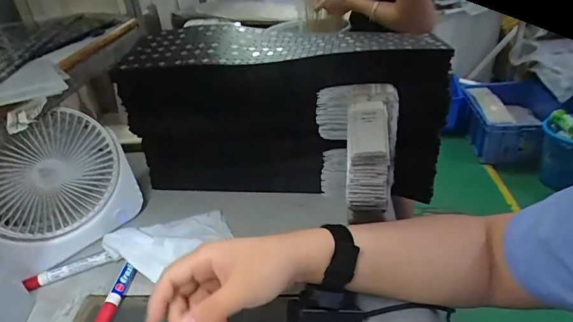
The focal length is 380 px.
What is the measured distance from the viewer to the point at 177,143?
56.9 centimetres

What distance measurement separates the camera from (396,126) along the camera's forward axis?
17.84 inches

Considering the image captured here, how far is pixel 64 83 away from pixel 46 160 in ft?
0.51

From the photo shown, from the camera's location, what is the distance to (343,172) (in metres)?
0.56

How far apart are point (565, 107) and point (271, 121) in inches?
93.36

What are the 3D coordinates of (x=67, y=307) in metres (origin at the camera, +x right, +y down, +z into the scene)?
(-0.258, 0.173, 0.453)

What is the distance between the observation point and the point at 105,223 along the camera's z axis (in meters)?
0.55

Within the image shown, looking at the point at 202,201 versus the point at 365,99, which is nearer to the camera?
the point at 365,99

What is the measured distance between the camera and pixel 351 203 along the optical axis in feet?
1.51

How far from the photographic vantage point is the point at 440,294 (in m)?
0.39

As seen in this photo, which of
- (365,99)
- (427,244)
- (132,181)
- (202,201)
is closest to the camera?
(427,244)

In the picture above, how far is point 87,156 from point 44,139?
0.198 feet

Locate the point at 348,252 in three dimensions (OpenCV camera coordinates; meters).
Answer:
(0.059, 0.087, 0.363)

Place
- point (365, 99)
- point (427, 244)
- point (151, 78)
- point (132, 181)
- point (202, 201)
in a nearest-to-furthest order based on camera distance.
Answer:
point (427, 244) < point (365, 99) < point (151, 78) < point (132, 181) < point (202, 201)

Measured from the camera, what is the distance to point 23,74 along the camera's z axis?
38.3 centimetres

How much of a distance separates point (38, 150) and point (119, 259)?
0.17 m

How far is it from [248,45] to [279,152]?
0.15m

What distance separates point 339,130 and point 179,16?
115.0cm

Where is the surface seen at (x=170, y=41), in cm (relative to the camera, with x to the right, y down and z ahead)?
(-16.4, -17.1, 54.6)

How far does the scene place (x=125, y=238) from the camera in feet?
1.64

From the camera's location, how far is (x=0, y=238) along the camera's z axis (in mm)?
456

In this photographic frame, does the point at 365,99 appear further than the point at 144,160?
No

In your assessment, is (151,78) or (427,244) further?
(151,78)
